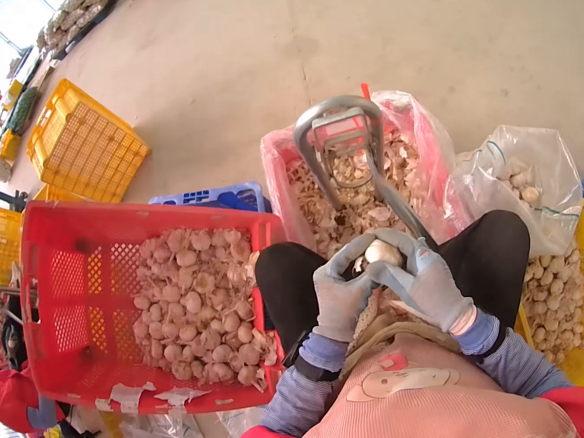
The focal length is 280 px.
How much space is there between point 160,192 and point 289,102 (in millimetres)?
668

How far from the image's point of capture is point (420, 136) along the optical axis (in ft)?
1.911

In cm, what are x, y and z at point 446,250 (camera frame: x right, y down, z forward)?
(29.2, 6.3, 47.0)

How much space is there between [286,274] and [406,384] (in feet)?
0.932

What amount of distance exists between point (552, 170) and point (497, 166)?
259 millimetres

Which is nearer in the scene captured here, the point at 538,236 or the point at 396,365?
the point at 396,365

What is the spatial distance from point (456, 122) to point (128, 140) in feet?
4.419

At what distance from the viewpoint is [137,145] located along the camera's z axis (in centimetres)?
110.8

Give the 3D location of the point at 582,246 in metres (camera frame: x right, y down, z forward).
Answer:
(0.846, 0.092, 0.477)

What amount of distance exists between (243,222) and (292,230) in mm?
116

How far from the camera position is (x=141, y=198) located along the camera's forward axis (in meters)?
1.127

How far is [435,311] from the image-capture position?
298mm

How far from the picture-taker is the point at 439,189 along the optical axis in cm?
55.9

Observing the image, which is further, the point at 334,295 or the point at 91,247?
the point at 91,247

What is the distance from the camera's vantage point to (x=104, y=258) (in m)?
0.667

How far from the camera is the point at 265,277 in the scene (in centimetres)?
49.3

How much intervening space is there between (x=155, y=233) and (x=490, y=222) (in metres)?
0.767

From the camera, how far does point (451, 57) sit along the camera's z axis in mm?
891

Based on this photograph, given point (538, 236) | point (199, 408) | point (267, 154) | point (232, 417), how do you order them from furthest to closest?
1. point (232, 417)
2. point (267, 154)
3. point (199, 408)
4. point (538, 236)

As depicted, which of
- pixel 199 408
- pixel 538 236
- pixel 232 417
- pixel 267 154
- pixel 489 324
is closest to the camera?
pixel 489 324

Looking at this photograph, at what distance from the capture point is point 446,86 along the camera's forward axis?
89.4 cm

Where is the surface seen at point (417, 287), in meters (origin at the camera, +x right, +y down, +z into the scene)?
(0.151, 0.086, 0.309)

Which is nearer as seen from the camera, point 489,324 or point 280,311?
point 489,324
